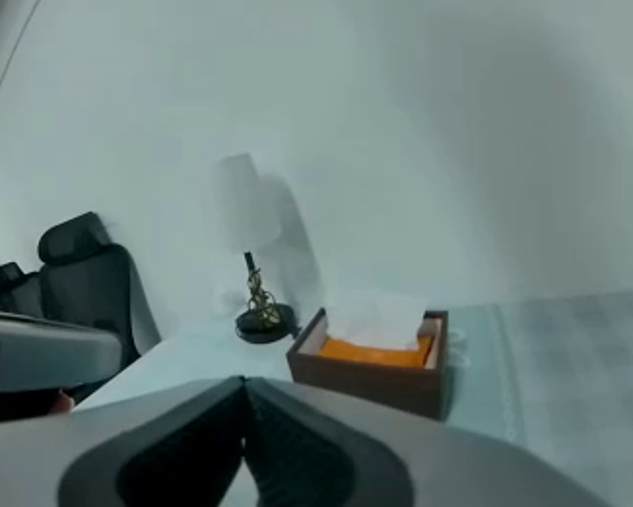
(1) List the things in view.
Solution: In view are a lamp, an open box with orange and white contents, black chairs, a pale surface, a wall and the gripper.
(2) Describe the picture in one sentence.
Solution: A gripper points toward a pale surface holding a small lamp and an open brown box with something orange and white inside, against a plain wall with black chairs to the left.
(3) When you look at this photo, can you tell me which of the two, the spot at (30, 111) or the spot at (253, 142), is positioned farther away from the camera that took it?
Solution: Looks like the spot at (30, 111).
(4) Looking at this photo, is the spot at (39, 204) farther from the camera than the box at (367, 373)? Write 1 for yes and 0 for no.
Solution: 1
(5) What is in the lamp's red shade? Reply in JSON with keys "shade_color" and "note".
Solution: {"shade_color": "white", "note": "The lamp's shade is white, not red, and what is inside it can't be seen."}
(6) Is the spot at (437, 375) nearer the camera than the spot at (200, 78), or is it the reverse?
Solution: Should be the spot at (437, 375).
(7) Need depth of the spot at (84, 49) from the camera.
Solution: Around 64.8 cm.
